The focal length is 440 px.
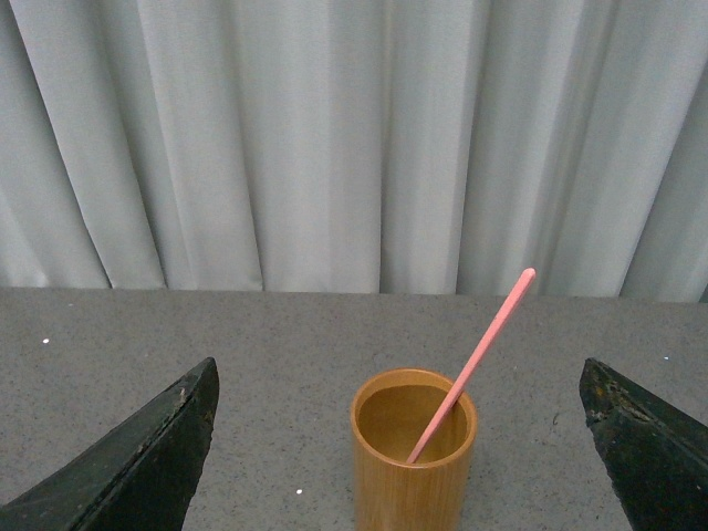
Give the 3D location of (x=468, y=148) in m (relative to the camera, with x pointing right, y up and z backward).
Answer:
(0.138, 0.148, -0.533)

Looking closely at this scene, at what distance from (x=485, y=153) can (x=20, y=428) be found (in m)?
0.60

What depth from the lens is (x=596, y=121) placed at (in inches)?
21.98

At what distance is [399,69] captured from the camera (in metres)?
0.52

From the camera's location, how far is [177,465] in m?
0.08

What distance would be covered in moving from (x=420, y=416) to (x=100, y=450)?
292mm

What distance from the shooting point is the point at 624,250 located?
1.997 feet

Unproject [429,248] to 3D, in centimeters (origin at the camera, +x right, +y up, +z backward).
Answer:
(10.4, 3.1, -61.1)

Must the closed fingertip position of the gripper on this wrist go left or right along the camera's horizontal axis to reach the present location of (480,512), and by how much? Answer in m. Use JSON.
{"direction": "right", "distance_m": 0.096}

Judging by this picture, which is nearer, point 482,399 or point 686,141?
point 482,399

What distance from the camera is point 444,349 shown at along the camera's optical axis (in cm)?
53.3

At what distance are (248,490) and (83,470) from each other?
0.35 metres

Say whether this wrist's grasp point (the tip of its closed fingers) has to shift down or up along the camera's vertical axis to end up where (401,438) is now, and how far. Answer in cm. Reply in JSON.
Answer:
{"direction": "down", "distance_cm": 11.0}

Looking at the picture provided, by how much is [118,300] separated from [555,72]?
0.63 m

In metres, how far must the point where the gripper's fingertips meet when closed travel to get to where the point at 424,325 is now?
0.48

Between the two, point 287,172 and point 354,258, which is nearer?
point 287,172

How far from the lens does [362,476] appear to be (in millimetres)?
288

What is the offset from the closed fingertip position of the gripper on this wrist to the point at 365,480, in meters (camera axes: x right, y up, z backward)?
(-0.001, -0.114, -0.185)

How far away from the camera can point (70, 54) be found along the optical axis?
473 millimetres

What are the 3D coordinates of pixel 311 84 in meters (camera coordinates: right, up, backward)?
(-0.050, 0.213, -0.502)

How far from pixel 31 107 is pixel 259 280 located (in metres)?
0.34

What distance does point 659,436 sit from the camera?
7.7 cm

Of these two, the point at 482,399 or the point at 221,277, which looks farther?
the point at 221,277

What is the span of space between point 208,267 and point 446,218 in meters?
0.33

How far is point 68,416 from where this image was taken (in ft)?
1.46
